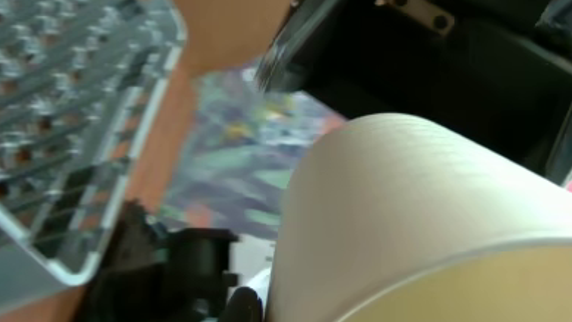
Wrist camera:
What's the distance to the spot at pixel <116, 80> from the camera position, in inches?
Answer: 24.6in
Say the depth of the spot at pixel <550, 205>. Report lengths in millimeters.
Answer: 78mm
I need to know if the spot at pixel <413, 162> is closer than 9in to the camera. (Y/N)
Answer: Y
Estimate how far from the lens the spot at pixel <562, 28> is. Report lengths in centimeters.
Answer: 20.1cm
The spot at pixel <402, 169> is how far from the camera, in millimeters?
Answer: 96mm
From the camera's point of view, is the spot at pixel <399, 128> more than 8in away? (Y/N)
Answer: N
